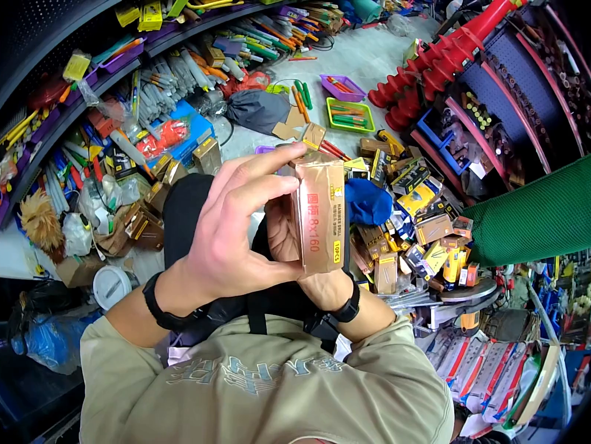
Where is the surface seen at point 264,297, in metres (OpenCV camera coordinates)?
(-0.063, 0.159, 0.455)

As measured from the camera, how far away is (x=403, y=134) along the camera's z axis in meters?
1.25

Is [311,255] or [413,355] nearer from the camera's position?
[311,255]

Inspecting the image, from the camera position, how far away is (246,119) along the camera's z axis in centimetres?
99.6

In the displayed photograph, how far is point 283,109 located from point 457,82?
112.1 centimetres

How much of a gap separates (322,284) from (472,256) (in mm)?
1137

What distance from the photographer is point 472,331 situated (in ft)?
2.79

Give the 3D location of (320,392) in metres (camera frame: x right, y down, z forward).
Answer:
(0.032, 0.201, 0.214)

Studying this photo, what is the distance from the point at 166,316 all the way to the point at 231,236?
6.29 inches

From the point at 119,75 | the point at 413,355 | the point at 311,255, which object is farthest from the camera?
the point at 119,75

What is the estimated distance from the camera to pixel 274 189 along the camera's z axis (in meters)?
0.14

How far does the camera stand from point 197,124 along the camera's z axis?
0.84 m

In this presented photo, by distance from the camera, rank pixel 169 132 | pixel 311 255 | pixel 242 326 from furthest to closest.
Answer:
pixel 169 132
pixel 242 326
pixel 311 255

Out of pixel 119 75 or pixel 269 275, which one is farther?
pixel 119 75

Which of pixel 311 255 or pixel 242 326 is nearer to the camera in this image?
pixel 311 255

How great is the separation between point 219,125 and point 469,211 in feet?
4.77

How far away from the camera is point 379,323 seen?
357 millimetres

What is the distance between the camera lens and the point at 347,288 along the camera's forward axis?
0.33m

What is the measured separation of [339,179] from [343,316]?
0.823 feet

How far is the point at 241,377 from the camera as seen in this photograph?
9.67 inches

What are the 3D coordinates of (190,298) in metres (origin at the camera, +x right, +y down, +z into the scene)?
(-0.107, 0.079, 0.207)

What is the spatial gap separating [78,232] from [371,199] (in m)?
1.17

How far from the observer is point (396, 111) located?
118.8cm
